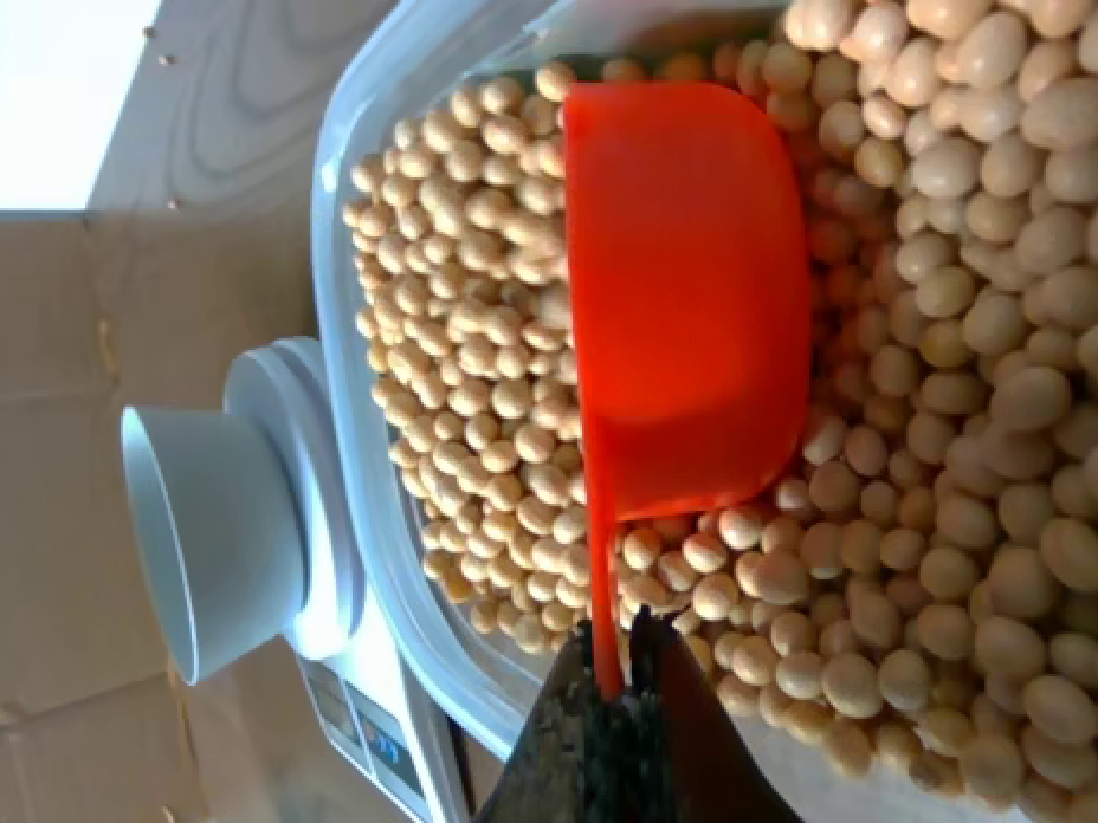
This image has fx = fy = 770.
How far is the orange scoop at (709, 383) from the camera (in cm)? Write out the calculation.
Actual size ≈ 2.8 cm
Endpoints: (582, 392), (808, 377)
Size in pixels = sqrt((808 - 582)^2 + (392 - 377)^2) = 226 px
Distance = focal length * actual size / size in pixels = 770 * 2.8 / 226 = 9.5 cm
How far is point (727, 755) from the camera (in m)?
0.064
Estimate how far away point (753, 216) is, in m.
0.092
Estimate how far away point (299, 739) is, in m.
0.542
